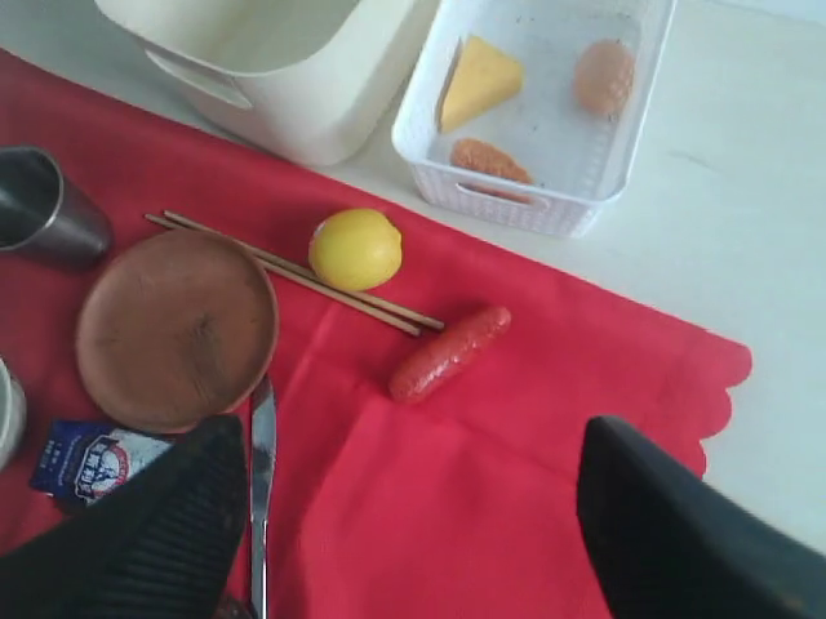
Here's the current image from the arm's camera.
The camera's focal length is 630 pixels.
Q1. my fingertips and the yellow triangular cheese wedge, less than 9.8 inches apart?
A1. no

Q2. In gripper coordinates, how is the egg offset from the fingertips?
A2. 5.5 inches to the right, 2.2 inches up and 14.7 inches forward

